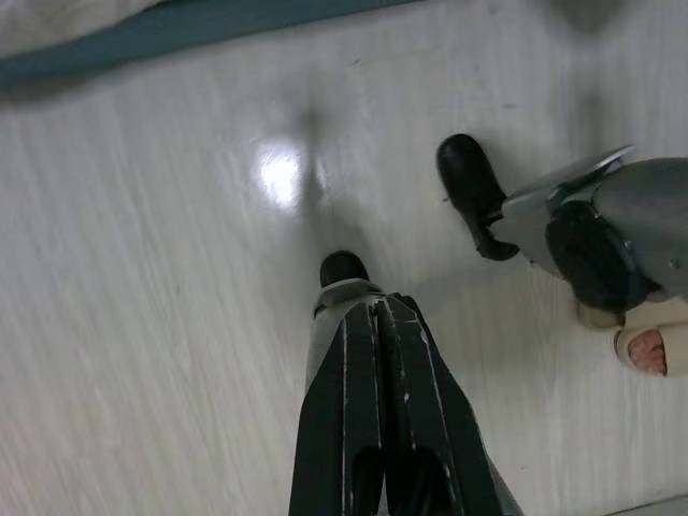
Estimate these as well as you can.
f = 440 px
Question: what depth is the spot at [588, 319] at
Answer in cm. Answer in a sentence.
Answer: It's roughly 69.3 cm from the lens.

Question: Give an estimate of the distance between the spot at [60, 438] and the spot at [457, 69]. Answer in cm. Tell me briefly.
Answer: Around 80.4 cm.

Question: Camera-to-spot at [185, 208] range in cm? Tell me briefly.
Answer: Looks like 61.7 cm.

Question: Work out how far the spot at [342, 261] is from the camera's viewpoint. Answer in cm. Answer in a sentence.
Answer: The camera is 61.3 cm from the spot at [342, 261].

